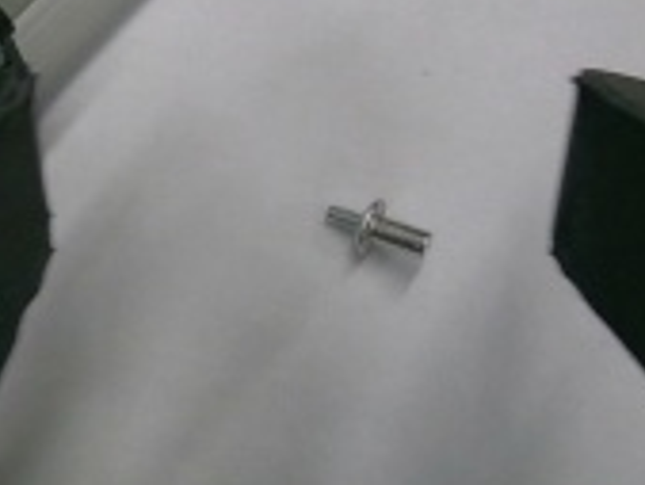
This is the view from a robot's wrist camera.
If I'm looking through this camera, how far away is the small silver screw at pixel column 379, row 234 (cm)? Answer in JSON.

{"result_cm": 13.3}

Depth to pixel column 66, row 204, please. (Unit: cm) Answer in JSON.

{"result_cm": 12.7}

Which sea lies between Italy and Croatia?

The Adriatic Sea lies between Italy and Croatia.

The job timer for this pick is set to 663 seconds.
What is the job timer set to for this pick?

The job timer is set to 663 seconds.

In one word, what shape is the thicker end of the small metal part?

Cylindrical

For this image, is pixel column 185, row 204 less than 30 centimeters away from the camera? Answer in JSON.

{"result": true}

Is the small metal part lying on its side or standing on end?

The small metal part is lying on its side.

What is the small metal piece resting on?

A pale, whitish surface

